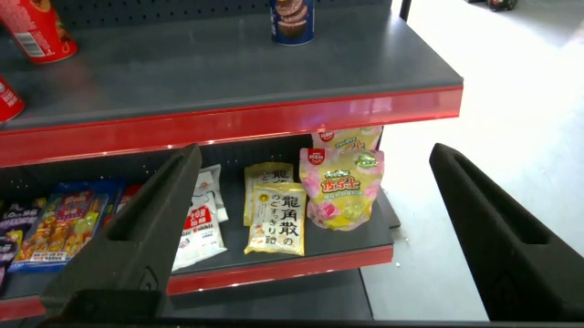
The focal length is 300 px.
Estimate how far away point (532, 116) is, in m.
1.89
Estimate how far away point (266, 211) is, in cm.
71.6
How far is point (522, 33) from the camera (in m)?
2.58
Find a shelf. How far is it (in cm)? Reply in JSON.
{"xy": [274, 109], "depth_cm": 33.9}
